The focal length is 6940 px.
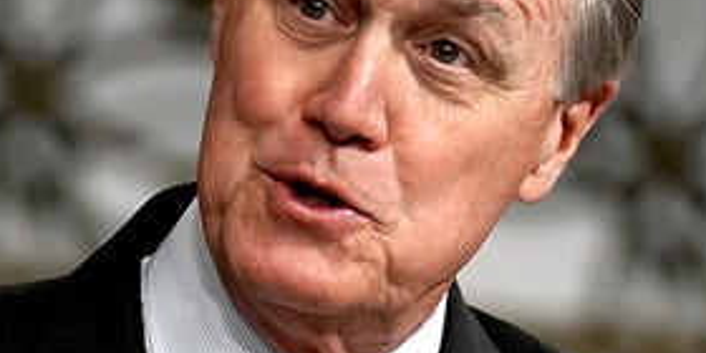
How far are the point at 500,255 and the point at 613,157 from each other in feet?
1.11

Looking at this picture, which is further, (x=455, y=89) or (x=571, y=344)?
(x=571, y=344)

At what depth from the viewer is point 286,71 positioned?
248 inches

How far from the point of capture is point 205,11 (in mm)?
11725

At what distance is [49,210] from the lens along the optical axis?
11413mm

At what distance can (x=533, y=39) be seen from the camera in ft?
21.2

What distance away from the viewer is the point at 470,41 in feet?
20.9

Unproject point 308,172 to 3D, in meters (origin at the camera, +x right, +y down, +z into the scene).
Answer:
(-0.04, 0.00, 6.20)

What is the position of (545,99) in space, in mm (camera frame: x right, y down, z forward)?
(183, -73, 6578)

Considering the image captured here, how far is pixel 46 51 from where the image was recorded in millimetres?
11521

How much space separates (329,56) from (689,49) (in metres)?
5.77

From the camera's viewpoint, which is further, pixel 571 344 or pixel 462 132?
pixel 571 344

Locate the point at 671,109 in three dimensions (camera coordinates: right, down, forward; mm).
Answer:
(550, -115, 11977)

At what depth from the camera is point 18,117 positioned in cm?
1146

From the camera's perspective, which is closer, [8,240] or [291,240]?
[291,240]

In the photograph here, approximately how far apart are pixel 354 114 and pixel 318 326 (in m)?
0.32

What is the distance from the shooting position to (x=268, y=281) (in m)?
6.23

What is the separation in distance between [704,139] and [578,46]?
544cm

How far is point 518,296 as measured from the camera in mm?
11705

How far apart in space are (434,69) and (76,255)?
516 cm

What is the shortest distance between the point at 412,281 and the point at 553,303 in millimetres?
5385
